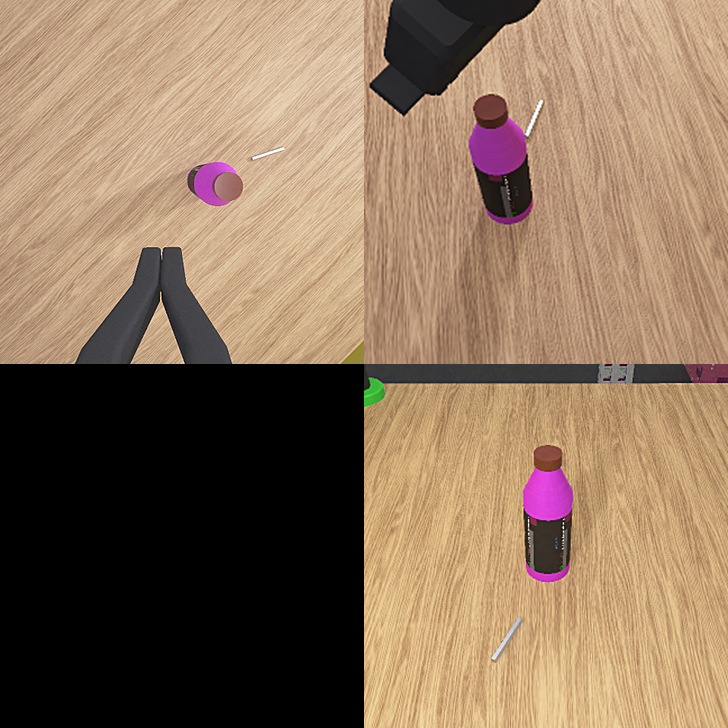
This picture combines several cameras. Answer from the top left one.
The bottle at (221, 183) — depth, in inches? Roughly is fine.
Approximately 9 inches.
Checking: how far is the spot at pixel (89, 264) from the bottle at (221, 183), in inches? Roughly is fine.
Approximately 11 inches.
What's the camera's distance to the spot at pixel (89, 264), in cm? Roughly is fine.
Approximately 40 centimetres.
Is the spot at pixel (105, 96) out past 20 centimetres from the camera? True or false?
True.
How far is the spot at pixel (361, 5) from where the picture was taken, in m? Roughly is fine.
Approximately 0.42 metres.
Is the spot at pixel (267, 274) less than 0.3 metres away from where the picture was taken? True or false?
False.
